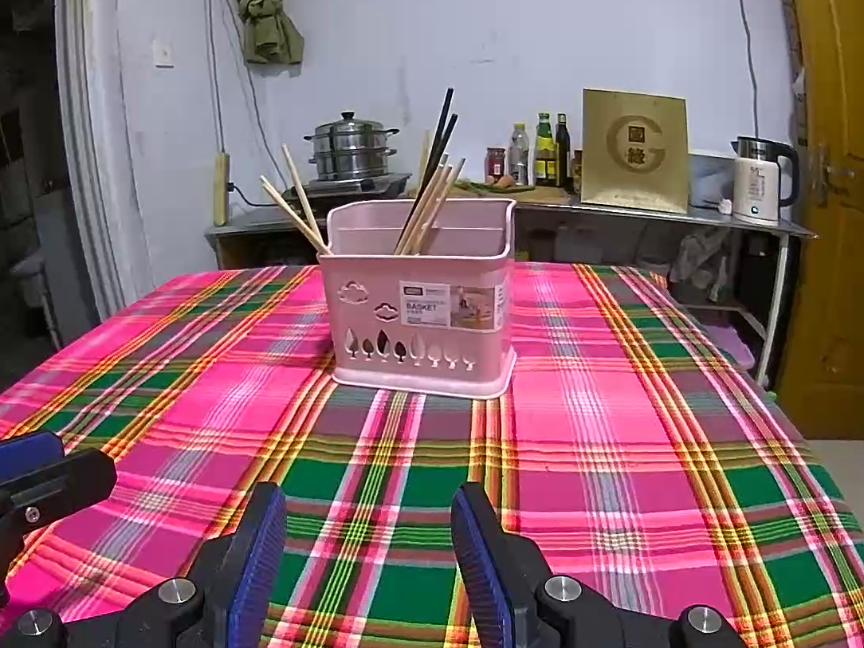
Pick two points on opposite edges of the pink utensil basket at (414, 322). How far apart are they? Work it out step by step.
Real size: about 14.3 cm
Edge pixels: (326, 299), (510, 297)
Size in pixels = sqrt((510 - 326)^2 + (299 - 297)^2) = 184 px
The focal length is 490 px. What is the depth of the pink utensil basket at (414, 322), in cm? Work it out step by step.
Distance from the camera = focal length * real size / size in pixels = 490 * 14.3 / 184 = 38.1 cm
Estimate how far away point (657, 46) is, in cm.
116.2
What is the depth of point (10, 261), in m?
2.435
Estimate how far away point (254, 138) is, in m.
1.604
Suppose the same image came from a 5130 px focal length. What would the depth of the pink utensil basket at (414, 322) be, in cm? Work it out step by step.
Distance from the camera = focal length * real size / size in pixels = 5130 * 14.3 / 184 = 398.7 cm
